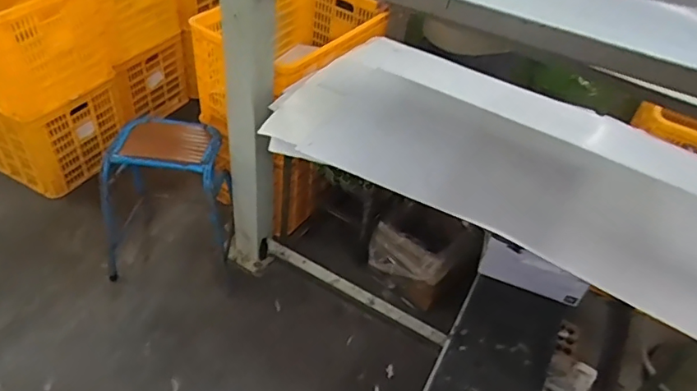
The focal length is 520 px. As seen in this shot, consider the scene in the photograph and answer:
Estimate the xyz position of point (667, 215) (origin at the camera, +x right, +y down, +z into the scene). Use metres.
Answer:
(0.731, 0.046, 1.182)

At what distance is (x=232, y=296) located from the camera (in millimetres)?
1747

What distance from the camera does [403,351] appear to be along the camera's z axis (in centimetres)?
163.7

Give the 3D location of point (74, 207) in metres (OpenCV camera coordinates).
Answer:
(-1.103, 0.048, 2.080)

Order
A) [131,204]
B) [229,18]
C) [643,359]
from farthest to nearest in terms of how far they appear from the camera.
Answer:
[131,204], [643,359], [229,18]

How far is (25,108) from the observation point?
1.711 metres

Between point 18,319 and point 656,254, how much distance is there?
1.792 m

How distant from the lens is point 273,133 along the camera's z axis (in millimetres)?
1340

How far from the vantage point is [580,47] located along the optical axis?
1.806 ft

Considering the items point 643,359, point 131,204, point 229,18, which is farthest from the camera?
point 131,204

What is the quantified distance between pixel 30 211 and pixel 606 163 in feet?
6.668

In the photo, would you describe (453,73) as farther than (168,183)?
No

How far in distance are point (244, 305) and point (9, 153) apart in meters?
1.059

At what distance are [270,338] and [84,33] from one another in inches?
49.73

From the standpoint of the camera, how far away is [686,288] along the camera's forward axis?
1048 mm

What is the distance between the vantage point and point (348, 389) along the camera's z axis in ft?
5.265

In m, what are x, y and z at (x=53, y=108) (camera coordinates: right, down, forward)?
(-1.025, -0.304, 1.794)

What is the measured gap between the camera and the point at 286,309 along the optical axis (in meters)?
1.730

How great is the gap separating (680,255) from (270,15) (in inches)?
43.16

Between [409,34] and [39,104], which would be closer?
[39,104]

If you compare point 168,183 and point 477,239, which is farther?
point 168,183

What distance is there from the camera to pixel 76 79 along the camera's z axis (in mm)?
1845

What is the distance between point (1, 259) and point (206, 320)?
31.83 inches
